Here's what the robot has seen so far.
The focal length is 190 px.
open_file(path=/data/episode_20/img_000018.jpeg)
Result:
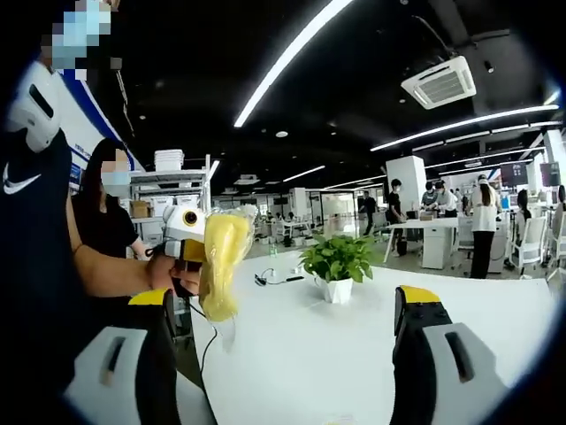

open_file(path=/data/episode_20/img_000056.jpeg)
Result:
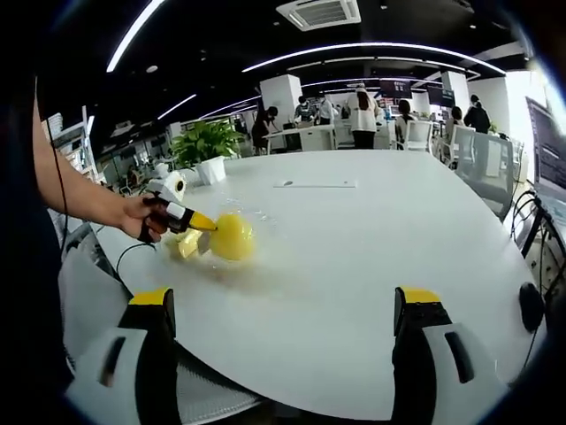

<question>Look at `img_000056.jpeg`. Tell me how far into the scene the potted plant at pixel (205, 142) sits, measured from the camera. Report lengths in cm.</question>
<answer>80 cm</answer>
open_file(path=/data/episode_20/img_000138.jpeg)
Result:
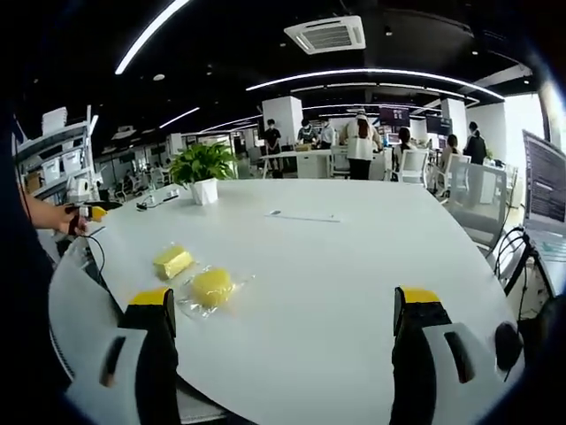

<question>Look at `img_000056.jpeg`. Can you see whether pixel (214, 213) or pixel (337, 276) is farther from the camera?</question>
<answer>Pixel (214, 213)</answer>
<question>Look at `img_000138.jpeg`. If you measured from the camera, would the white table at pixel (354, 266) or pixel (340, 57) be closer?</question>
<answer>The white table at pixel (354, 266)</answer>
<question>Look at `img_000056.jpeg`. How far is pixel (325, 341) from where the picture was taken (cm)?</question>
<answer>18 cm</answer>
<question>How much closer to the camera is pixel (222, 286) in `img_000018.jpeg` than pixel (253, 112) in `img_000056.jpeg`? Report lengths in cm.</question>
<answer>515 cm</answer>
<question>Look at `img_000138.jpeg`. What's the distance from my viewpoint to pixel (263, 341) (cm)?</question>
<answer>23 cm</answer>
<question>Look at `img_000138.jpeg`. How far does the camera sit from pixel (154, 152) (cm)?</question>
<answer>508 cm</answer>
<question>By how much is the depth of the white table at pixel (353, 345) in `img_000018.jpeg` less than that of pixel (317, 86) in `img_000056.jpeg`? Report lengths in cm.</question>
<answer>472 cm</answer>
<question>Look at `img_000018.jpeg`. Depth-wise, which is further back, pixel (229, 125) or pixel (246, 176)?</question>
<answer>Pixel (246, 176)</answer>
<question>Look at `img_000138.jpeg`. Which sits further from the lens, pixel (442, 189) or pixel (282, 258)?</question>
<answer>Pixel (442, 189)</answer>
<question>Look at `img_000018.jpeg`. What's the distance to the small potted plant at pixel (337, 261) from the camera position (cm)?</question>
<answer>71 cm</answer>
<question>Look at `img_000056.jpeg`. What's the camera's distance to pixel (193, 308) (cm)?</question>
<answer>25 cm</answer>
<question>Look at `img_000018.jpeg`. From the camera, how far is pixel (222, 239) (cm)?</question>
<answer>14 cm</answer>
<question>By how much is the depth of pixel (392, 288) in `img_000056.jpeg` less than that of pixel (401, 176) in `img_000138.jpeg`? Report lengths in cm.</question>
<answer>184 cm</answer>
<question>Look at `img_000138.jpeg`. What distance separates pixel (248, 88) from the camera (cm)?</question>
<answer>382 cm</answer>
